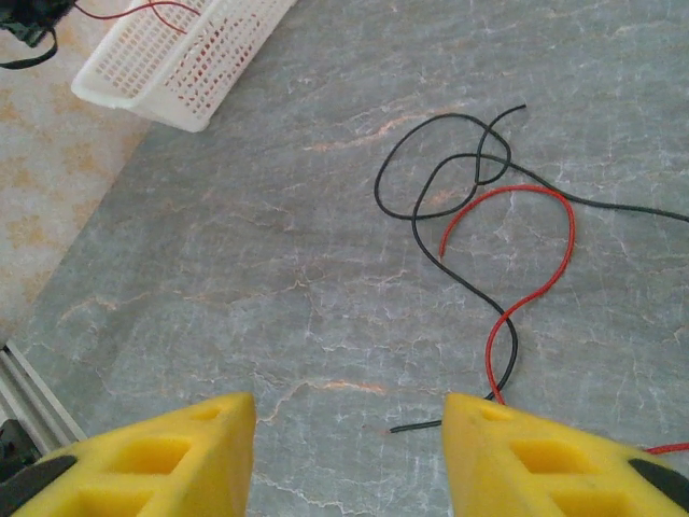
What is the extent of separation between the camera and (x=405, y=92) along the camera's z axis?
1.451 feet

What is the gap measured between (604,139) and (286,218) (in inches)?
11.58

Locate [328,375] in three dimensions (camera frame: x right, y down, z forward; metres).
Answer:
(-0.016, 0.098, 0.344)

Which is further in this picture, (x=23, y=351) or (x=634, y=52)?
(x=23, y=351)

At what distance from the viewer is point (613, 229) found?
0.950 ft

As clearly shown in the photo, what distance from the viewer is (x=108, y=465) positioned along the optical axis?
0.207 feet

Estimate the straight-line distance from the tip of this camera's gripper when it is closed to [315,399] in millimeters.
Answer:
261

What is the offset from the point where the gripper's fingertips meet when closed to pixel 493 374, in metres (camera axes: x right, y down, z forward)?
(0.099, 0.046, 0.193)

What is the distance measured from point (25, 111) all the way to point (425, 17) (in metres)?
0.588

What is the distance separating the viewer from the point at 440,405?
0.293 meters

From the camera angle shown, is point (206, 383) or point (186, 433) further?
point (206, 383)

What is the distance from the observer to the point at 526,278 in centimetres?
30.3

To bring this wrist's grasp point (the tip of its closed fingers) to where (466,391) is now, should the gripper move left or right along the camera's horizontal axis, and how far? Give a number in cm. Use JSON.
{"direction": "right", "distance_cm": 8.1}

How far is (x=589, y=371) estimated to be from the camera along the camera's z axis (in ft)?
0.855

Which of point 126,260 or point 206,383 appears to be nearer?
point 206,383

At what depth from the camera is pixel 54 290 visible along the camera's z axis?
60.6cm

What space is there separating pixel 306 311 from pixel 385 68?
0.951 feet

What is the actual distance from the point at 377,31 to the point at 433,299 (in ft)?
1.175

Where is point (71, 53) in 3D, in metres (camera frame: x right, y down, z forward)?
(-0.429, -0.312, 0.644)

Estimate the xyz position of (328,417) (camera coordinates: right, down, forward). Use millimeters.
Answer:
(-16, 127, 328)

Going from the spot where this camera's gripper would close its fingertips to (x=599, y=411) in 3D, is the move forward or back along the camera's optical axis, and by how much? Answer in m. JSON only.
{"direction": "forward", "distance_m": 0.156}

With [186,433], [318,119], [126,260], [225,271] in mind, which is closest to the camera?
[186,433]

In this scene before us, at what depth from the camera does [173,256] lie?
0.507 m

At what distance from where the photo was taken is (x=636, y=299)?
26.5cm

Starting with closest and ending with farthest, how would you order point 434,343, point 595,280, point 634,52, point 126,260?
1. point 595,280
2. point 434,343
3. point 634,52
4. point 126,260

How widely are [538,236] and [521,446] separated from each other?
0.270 m

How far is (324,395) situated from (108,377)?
0.936 feet
